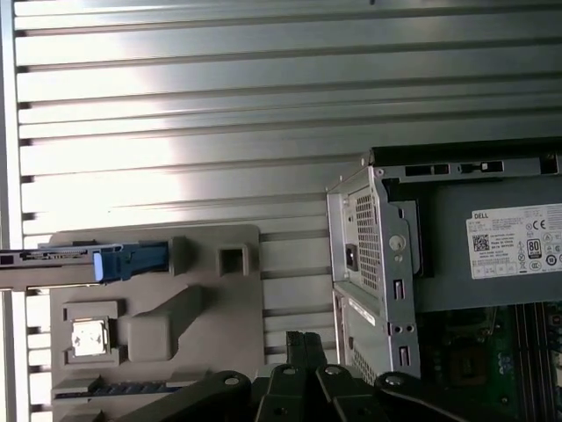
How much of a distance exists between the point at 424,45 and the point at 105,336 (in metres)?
0.459

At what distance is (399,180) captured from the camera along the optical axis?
206 millimetres

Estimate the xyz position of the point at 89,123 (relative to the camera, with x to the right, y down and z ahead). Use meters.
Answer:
(-0.207, -0.099, 0.371)

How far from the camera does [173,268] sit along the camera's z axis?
322 mm

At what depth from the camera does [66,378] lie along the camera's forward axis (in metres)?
0.348

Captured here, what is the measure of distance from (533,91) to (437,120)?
0.381 ft

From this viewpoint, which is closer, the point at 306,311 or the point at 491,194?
the point at 491,194

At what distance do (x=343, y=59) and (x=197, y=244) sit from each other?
257 millimetres

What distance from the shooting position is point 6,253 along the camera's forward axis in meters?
0.212

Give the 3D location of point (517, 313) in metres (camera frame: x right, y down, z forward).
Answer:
(0.243, 0.100, 0.352)

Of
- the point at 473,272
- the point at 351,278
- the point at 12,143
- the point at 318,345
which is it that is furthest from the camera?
the point at 12,143

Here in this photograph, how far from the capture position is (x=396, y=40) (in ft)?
1.262

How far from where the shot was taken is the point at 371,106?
1.248ft

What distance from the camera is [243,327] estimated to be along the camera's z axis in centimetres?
36.1

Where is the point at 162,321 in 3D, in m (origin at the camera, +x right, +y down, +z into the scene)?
(-0.076, 0.068, 0.222)

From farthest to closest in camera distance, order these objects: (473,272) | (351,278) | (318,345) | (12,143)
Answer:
(12,143) > (351,278) > (473,272) > (318,345)

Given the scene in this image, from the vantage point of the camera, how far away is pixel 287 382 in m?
0.103

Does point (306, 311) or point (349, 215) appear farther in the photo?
point (306, 311)

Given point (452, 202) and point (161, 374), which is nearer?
point (452, 202)

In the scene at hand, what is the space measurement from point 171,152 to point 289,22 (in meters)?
0.194

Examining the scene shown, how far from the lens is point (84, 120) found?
1.219 ft

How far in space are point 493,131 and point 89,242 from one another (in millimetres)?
452

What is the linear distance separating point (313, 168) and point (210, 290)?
0.169 metres
